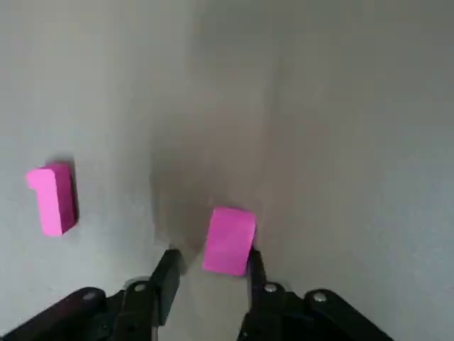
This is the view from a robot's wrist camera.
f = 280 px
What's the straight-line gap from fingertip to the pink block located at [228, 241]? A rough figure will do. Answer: The pink block located at [228, 241] is 2 cm away.
